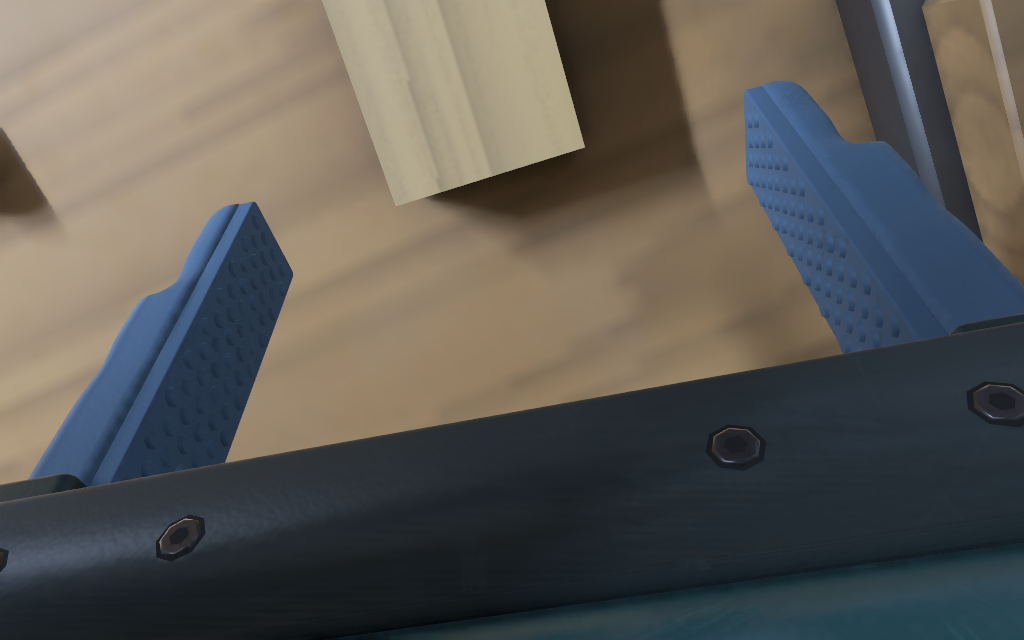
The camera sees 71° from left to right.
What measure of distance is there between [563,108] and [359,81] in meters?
0.060

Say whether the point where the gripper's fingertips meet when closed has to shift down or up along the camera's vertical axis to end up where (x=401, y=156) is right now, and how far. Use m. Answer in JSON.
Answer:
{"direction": "up", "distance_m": 0.022}

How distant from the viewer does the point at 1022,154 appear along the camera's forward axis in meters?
0.179

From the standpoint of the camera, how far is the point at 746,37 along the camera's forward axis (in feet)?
0.750

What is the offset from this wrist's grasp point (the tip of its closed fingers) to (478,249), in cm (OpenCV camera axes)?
(-0.9, 0.2, 10.4)

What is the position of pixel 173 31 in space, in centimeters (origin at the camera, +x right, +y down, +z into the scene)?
(-11.1, -9.5, 23.6)

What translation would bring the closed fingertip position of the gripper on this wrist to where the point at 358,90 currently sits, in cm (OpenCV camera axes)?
(-4.2, -4.0, 6.0)

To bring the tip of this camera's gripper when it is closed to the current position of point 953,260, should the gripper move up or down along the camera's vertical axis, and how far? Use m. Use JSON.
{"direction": "down", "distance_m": 0.020}

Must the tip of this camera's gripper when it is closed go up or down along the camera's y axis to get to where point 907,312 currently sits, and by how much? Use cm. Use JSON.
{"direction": "down", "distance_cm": 2.7}

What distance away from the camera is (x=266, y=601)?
5.9cm

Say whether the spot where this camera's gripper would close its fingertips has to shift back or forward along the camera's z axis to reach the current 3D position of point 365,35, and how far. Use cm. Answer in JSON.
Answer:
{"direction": "forward", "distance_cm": 5.5}

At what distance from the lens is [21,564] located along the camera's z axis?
0.068 meters

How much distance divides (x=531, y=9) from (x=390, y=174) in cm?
6.2

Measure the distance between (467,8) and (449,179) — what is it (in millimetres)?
48

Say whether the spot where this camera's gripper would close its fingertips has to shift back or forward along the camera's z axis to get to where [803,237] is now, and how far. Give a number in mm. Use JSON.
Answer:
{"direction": "back", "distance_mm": 36}

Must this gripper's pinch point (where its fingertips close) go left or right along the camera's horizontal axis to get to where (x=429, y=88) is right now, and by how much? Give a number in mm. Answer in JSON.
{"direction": "left", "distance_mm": 22}

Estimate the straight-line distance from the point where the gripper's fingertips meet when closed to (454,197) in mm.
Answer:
101

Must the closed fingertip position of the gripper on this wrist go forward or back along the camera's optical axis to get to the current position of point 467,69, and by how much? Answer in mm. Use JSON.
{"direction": "forward", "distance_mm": 57}

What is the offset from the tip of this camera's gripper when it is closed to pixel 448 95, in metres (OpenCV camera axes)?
(-0.016, -0.038, 0.059)

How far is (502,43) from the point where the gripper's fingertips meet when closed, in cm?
7.5
